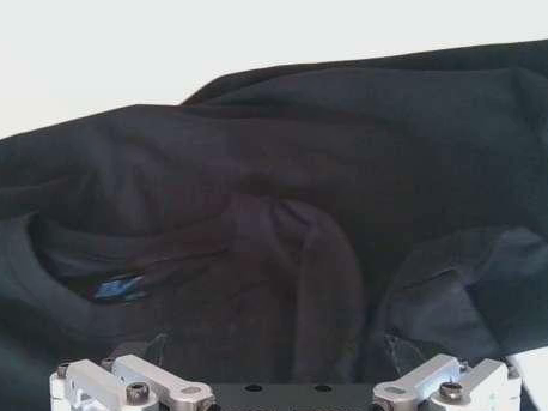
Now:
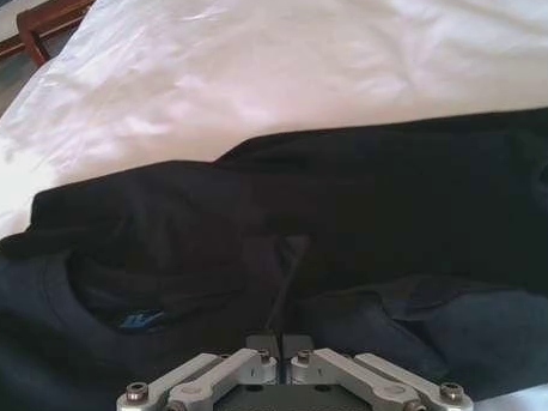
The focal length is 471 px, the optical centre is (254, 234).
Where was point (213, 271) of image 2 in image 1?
[193, 231]
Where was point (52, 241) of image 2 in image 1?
[7, 201]
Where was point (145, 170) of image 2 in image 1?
[106, 116]
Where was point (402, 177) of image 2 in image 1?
[395, 122]
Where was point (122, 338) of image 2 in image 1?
[99, 309]
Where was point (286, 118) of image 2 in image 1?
[260, 51]
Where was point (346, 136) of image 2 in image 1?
[330, 73]
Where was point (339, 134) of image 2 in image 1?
[322, 72]
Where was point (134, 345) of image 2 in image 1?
[113, 317]
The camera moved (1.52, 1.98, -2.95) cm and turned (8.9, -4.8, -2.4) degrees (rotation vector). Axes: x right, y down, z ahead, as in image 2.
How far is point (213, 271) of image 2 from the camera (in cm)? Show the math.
Same point in image 1: (193, 231)
Lens distortion: small
Corrected for the turn = (193, 231) rotated by (-8.9, 4.8, 2.4) degrees = (231, 303)
Disparity in y = 303 - 271 = 32 px
Pixels from centre = 303 - 234 = 69 px
Depth = (focal length · move down - pixels from centre · move ahead) / disparity = (471 · 1.98 - 69 · (-2.95)) / 32 = (932.58 - (-203.55)) / 32 = 1136.13 / 32 = 35.5 cm
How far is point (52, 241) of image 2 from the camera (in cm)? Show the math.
Same point in image 1: (7, 201)
Lens distortion: small
Corrected for the turn = (7, 201) rotated by (-8.9, 4.8, 2.4) degrees = (55, 265)
Disparity in y = 265 - 241 = 24 px
Pixels from centre = 265 - 234 = 31 px
Depth = (focal length · move down - pixels from centre · move ahead) / disparity = (471 · 1.98 - 31 · (-2.95)) / 24 = (932.58 - (-91.45)) / 24 = 1024.03 / 24 = 42.7 cm
